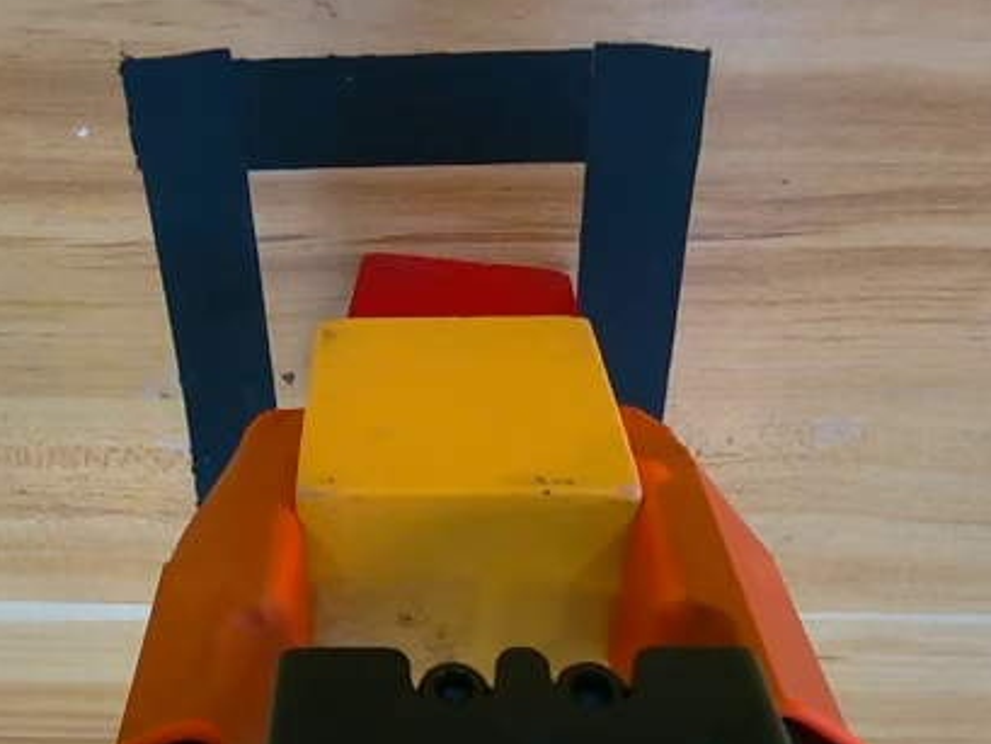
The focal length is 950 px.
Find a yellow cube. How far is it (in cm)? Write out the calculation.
Location: (466, 483)
Opposite edges: (299, 495), (638, 495)
Apparent size = 638 - 299 = 339 px
Physical size ≈ 4.2 cm
Depth = focal length * physical size / apparent size = 950 * 4.2 / 339 = 11.8 cm
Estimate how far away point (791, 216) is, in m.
0.176
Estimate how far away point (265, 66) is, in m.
0.166
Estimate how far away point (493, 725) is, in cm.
7.6
